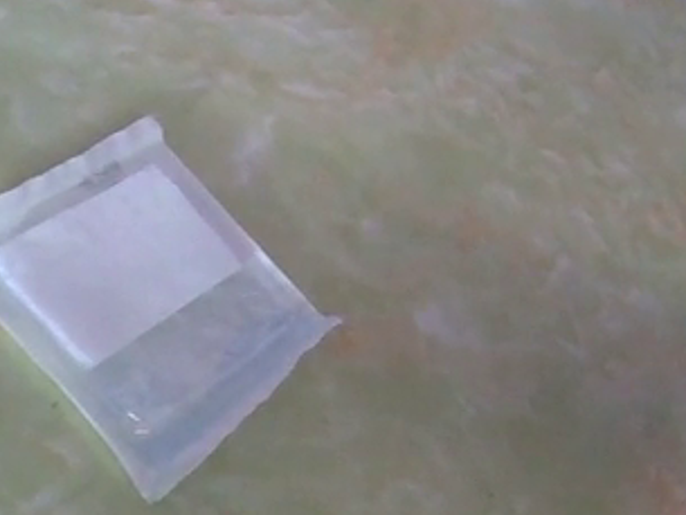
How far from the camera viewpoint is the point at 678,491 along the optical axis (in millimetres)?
360

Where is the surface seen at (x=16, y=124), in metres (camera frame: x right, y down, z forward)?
(-0.117, -0.047, 0.316)

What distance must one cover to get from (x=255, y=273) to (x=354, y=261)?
48 millimetres

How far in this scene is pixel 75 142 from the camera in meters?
0.323

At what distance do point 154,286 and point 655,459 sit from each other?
8.54 inches

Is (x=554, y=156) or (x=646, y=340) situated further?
(x=554, y=156)

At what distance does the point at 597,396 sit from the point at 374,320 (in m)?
0.104

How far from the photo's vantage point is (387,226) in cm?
36.8

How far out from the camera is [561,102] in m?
0.470

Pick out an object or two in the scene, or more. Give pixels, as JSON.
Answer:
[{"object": "clear packet", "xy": [129, 291]}]

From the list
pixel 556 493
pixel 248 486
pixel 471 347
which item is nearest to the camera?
pixel 248 486

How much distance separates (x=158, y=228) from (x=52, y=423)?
80 millimetres

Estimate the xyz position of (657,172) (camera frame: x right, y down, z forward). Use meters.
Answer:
(0.163, -0.043, 0.475)

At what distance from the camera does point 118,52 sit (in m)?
0.355

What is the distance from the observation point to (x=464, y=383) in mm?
342

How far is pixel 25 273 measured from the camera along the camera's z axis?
27.7 cm

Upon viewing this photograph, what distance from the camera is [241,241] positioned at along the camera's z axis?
326 millimetres

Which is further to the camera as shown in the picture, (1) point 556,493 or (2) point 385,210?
(2) point 385,210
